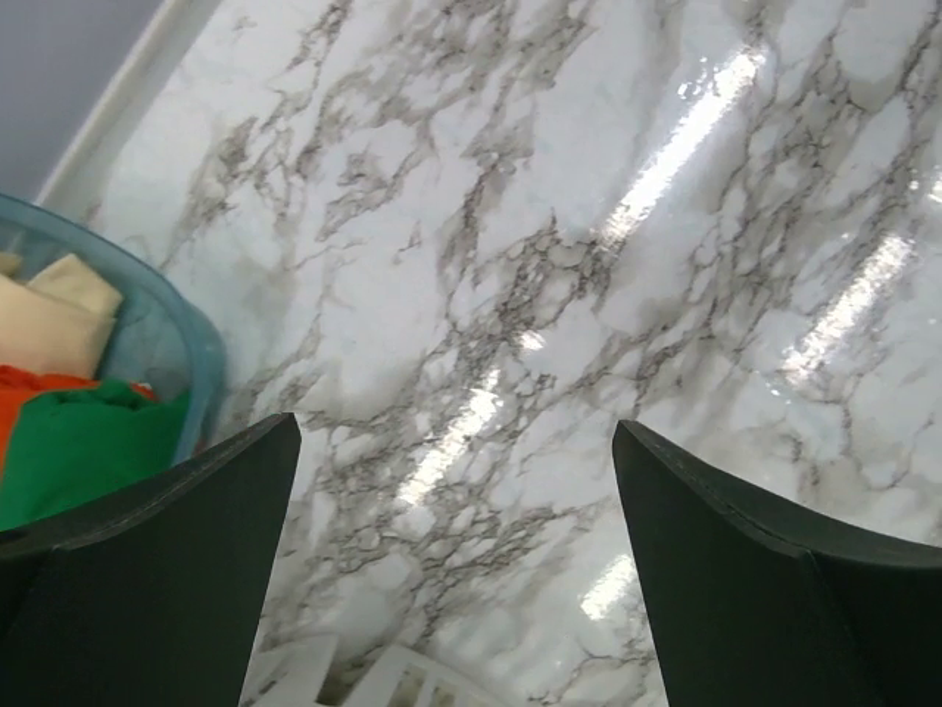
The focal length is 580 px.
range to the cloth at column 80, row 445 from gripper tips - 27.6 cm.
